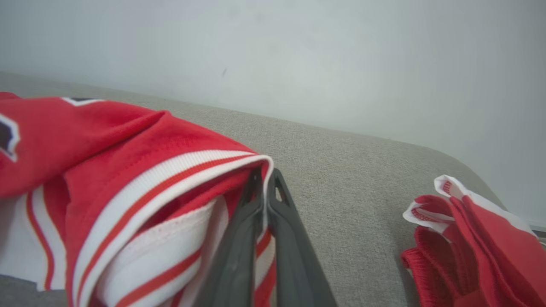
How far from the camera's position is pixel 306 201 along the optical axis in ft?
0.692

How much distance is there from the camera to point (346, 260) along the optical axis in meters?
0.178

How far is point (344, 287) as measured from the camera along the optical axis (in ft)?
0.525

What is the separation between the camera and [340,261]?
176 millimetres

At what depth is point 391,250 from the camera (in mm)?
198

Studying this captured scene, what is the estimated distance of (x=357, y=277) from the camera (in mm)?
170

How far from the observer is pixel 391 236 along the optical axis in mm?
212
